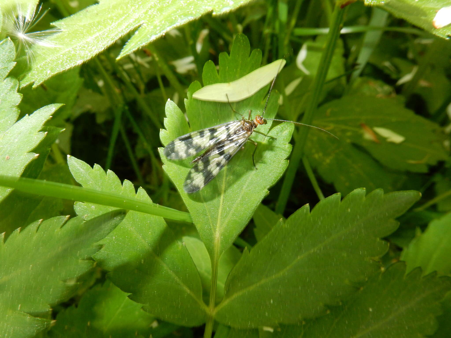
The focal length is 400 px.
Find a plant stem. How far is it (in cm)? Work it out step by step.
Pixel: (311, 108)
Opposite edges: (278, 212), (342, 9)
Size in the image = √((342 - 278)² + (212 - 9)²) = 213 px
True size ≈ 4.3 cm
Distance = focal length · true size / size in the image = 400 · 4.3 / 213 = 8.1 cm
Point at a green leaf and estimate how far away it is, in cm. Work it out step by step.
Pixel: (241, 171)
Opposite edges: (217, 258), (237, 36)
Size in the image = √((237 - 217)² + (258 - 36)²) = 223 px
True size ≈ 3.7 cm
Distance = focal length · true size / size in the image = 400 · 3.7 / 223 = 6.6 cm
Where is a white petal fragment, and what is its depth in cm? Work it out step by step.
Pixel: (240, 85)
Opposite edges: (193, 98), (285, 62)
Size in the image = √((285 - 193)² + (98 - 62)²) = 99 px
True size ≈ 1.7 cm
Distance = focal length · true size / size in the image = 400 · 1.7 / 99 = 6.9 cm
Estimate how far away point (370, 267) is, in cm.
5.7
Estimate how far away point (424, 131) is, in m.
0.105
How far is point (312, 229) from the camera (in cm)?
5.9
